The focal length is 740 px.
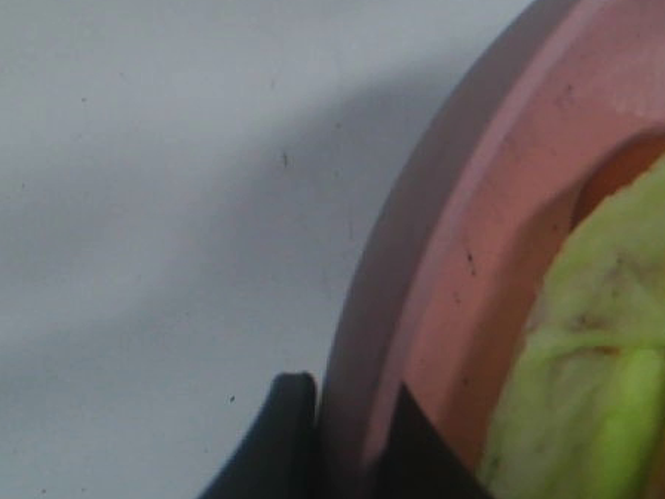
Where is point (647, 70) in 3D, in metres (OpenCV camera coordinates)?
(0.059, -0.034, 0.140)

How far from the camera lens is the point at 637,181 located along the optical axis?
134 millimetres

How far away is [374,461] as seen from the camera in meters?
0.091

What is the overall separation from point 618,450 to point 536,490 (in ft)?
0.049

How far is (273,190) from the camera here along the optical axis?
0.919 ft

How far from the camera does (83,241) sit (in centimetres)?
24.8

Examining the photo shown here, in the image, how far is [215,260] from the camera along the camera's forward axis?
27.5 centimetres

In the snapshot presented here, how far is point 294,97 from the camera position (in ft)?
0.905

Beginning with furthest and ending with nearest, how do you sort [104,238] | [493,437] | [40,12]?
[104,238] → [40,12] → [493,437]

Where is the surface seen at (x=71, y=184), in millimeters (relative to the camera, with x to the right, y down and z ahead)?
(-85, -21, 242)

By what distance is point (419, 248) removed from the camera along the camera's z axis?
0.303 feet

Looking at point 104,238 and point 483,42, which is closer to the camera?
point 104,238

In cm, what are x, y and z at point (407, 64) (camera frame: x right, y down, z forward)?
(3.0, -7.5, 29.8)

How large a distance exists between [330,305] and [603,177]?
179 millimetres

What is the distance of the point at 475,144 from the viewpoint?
0.094m

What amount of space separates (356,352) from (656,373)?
0.059 metres

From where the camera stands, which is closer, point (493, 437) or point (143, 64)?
point (493, 437)

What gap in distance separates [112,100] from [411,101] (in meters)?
0.122

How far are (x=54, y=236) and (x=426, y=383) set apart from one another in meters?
0.160

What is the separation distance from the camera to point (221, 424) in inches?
11.52

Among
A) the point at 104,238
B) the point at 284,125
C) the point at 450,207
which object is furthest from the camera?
the point at 284,125

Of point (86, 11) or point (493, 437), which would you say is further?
point (86, 11)

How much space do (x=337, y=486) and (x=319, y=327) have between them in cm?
21.2
